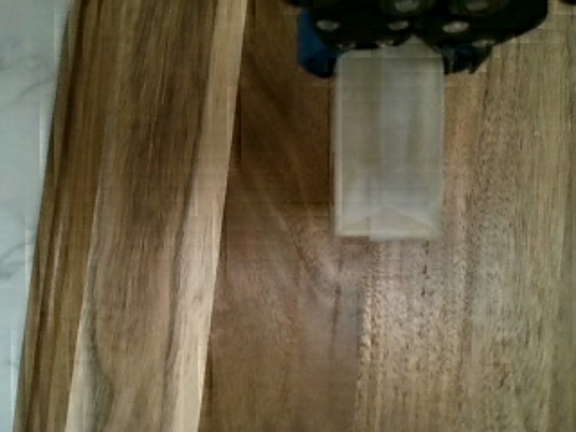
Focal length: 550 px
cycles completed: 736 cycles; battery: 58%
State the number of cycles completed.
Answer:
736 cycles
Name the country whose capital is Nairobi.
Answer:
Kenya
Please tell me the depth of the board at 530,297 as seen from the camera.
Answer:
Roughly 0.265m.
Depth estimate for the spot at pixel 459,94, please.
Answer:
Roughly 0.270m.
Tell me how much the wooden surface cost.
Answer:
Can't tell from the photo
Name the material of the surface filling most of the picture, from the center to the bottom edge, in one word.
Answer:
Wood
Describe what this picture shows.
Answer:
A pale, translucent rectangular object extends from a dark gripper at the top, above a striped brown wooden surface with a white marbled area along the left edge.
